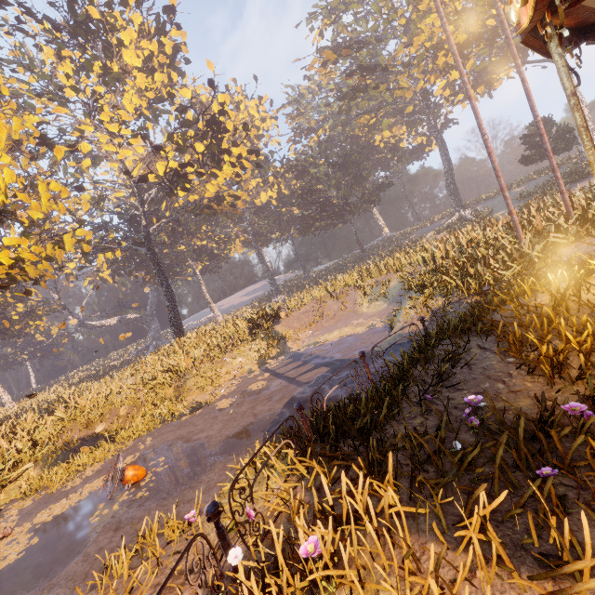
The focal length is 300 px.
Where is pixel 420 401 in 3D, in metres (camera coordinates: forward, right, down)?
(4.44, 1.84, 1.55)

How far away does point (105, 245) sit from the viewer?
102 ft

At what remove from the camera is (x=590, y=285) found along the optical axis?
4656mm

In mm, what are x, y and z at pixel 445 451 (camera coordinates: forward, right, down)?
(3033, 1512, 1569)

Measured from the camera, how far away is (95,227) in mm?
32875

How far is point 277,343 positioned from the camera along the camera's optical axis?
658 inches

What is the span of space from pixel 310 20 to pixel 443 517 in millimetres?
52062

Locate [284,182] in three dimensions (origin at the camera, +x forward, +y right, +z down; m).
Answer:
(51.81, -2.35, -20.00)

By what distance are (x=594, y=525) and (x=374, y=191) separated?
150 ft

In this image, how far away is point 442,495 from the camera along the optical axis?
2.64 meters

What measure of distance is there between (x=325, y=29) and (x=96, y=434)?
53.2 metres

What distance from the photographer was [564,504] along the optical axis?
7.27 feet

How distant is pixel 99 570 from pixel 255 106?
170ft

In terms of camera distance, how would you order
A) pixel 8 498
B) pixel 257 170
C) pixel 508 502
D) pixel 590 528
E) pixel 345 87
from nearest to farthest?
1. pixel 590 528
2. pixel 508 502
3. pixel 8 498
4. pixel 345 87
5. pixel 257 170

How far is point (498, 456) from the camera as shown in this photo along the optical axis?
243 cm

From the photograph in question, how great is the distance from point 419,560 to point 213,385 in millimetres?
13822

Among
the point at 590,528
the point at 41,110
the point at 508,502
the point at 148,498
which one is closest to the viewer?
the point at 590,528

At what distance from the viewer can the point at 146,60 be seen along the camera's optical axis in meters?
25.7

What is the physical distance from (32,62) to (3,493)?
2550cm

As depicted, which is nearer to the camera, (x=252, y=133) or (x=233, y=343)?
(x=233, y=343)

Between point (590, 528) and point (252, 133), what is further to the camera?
point (252, 133)

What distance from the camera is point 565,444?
289 cm

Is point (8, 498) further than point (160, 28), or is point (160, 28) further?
point (160, 28)
